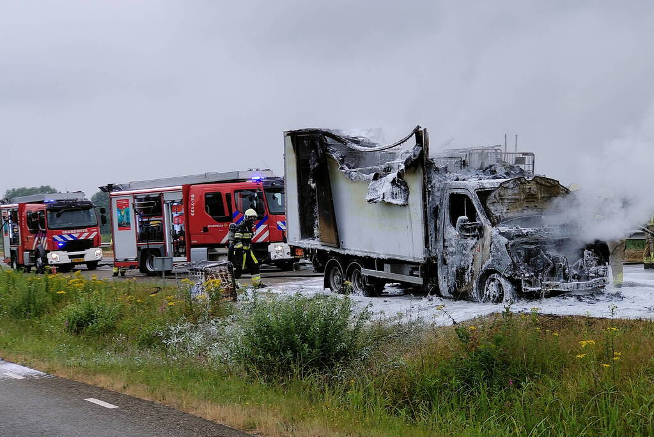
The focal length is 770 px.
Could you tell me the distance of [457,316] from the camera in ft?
35.8

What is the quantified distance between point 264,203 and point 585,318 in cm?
1457

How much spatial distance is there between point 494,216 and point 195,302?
16.0 ft

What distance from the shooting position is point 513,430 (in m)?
6.67

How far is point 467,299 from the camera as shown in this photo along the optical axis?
12.4 meters

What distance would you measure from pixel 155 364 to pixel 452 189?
5.64 meters

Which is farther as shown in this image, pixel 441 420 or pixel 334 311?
pixel 334 311

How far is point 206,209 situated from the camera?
23.3 m

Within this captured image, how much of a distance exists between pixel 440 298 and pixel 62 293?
24.9 ft

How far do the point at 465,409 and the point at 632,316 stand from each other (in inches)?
142

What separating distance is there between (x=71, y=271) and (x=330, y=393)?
989 inches

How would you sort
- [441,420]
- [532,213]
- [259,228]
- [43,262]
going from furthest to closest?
[43,262] > [259,228] > [532,213] > [441,420]

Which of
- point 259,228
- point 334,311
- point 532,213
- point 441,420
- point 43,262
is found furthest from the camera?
point 43,262

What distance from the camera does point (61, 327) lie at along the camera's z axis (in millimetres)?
12766

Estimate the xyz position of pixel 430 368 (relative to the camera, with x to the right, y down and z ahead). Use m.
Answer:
(1.12, 1.61, 8.31)

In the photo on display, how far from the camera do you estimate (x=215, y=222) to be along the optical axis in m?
23.2

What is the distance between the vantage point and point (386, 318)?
439 inches

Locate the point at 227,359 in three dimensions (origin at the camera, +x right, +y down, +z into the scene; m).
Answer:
(-1.22, 1.73, 9.43)

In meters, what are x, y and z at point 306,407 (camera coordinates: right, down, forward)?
(-0.20, 1.84, 7.51)

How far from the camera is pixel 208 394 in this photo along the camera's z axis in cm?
803

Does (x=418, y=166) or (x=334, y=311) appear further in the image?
(x=418, y=166)

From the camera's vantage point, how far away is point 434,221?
12922mm

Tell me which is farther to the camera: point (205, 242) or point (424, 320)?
point (205, 242)
